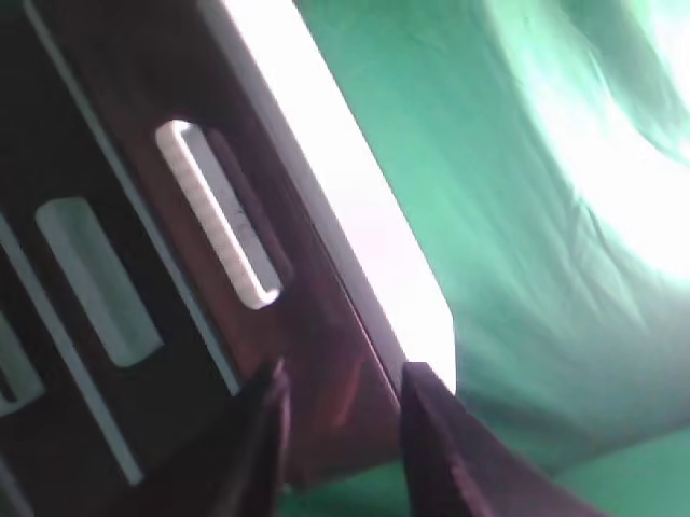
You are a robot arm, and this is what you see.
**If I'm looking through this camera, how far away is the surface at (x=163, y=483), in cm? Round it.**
7cm

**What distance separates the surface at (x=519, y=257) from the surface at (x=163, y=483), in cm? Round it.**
45cm

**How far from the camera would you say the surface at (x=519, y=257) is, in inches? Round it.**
19in

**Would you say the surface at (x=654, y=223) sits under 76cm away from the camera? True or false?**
true

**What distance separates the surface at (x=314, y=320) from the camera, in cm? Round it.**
29cm

